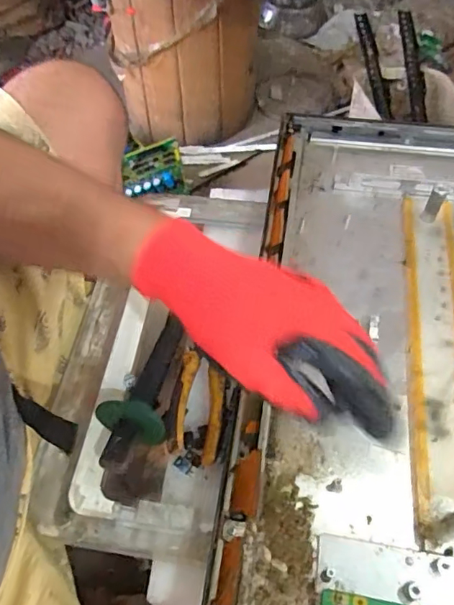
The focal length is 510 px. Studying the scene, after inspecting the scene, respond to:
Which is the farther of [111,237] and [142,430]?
[142,430]

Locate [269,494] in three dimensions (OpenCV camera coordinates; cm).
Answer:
(3.4, 15.4, 41.8)

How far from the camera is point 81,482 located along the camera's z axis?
0.44 meters

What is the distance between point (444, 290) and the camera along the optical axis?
519mm

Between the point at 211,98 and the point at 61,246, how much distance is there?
0.75 meters

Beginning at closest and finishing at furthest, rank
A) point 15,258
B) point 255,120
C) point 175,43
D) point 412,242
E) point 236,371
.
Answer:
point 236,371
point 15,258
point 412,242
point 175,43
point 255,120

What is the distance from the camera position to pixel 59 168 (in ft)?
1.15

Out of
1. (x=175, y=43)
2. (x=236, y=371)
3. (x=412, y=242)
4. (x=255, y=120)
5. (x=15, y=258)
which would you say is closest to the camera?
(x=236, y=371)

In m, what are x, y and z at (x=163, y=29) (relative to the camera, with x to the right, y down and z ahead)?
(-0.111, -0.476, 0.857)

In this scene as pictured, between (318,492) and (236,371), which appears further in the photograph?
(318,492)

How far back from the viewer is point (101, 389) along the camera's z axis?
19.30 inches

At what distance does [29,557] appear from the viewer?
0.41m

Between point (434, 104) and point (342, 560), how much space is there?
3.189 ft

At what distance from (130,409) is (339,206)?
1.083 feet

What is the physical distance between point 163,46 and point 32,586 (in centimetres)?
84.7

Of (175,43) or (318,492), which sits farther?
(175,43)

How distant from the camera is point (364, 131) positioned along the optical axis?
64.3 cm

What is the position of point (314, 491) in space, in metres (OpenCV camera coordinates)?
(0.070, 0.152, 0.420)

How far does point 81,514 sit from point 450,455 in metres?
0.31

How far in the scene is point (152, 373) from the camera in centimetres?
47.2

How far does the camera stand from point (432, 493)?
413mm

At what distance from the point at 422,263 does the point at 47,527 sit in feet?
1.43

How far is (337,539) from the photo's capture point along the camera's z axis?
40.1 centimetres
